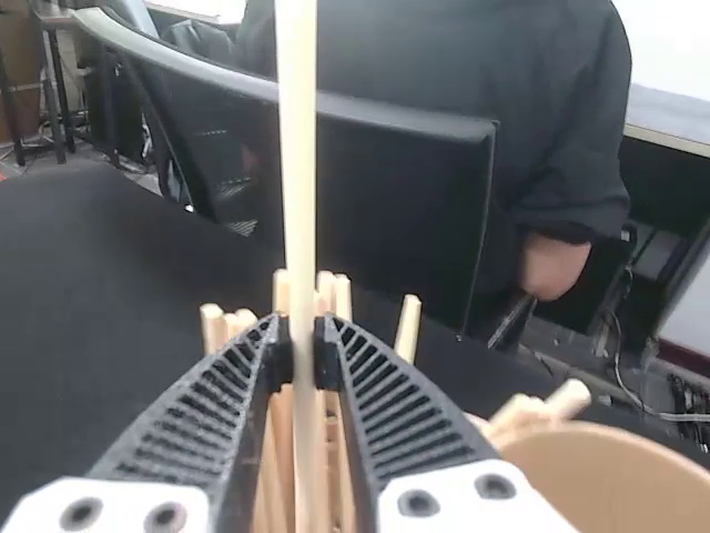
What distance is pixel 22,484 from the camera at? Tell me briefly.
Depth: 28.8 cm.
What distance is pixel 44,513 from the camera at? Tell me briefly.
Depth: 7.1 cm.
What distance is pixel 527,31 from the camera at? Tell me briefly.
Depth: 42.7 cm.
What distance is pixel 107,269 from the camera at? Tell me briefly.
Depth: 45.9 cm.
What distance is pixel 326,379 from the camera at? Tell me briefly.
Depth: 12.7 cm.
